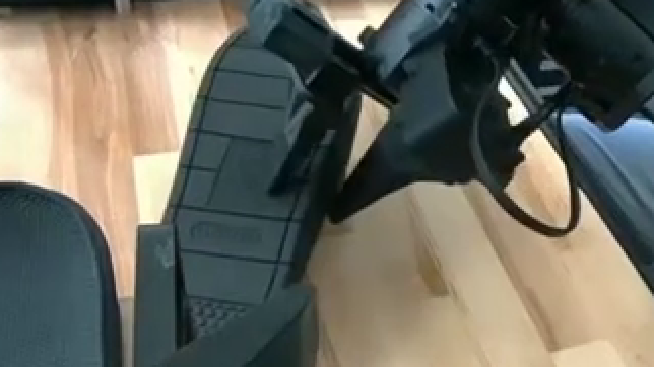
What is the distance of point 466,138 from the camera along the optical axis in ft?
1.096

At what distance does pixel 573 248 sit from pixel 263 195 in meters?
0.230

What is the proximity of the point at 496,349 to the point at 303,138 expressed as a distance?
174 mm

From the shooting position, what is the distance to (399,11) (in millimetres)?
336

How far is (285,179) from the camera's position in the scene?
368mm

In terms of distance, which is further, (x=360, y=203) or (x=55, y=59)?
(x=55, y=59)

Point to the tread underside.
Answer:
[242,159]

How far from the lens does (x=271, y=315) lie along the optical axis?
9.4 centimetres

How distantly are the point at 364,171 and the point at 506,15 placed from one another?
0.384 feet

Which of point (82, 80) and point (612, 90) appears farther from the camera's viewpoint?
point (82, 80)

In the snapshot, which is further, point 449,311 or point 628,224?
point 628,224

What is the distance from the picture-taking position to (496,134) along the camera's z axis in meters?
0.365

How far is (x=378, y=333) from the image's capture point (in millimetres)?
399

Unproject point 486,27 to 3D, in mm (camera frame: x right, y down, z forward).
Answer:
(81, -80, 328)

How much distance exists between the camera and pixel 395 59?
1.094 feet

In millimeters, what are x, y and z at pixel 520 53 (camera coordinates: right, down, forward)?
(105, -71, 346)

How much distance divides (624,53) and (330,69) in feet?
0.484

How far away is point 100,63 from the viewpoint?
569 mm
